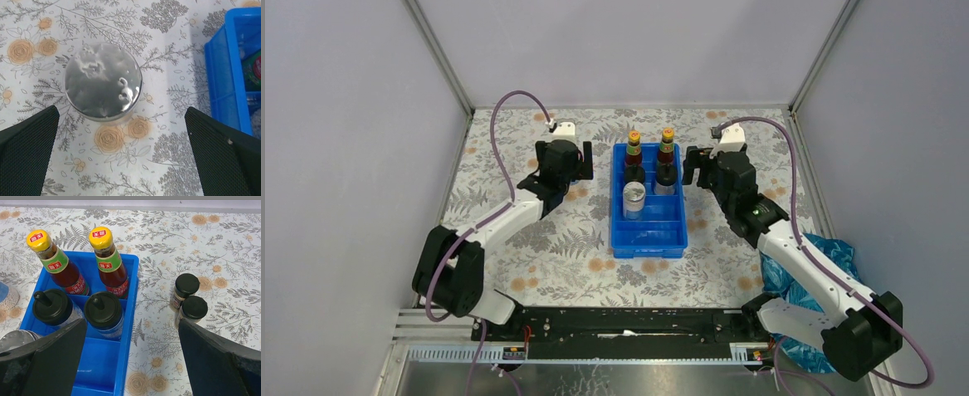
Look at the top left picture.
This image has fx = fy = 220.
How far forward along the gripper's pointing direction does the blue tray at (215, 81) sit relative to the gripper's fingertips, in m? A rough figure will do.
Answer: 0.10
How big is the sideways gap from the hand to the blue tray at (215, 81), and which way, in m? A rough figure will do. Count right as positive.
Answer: 0.12
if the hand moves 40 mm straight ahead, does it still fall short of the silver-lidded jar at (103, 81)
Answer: No
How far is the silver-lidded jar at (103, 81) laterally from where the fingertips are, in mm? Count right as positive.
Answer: -14
